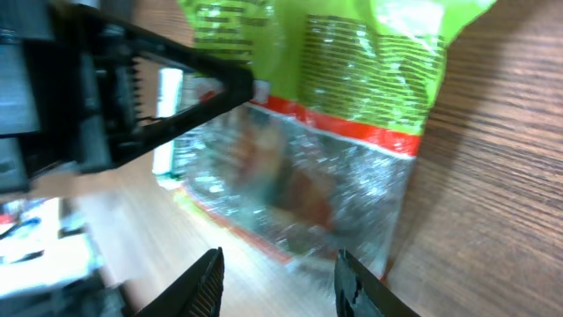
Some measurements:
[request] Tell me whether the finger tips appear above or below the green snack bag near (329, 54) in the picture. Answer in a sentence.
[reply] In the picture, the finger tips are below the green snack bag near (329, 54).
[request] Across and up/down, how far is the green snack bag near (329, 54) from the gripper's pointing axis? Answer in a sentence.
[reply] The gripper should go 2.3 cm to the right and 6.0 cm up.
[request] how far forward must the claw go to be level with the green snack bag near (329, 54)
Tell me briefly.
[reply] 6.8 cm in the pointing direction.
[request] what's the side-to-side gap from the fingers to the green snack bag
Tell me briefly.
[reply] About 2.3 cm to the right.
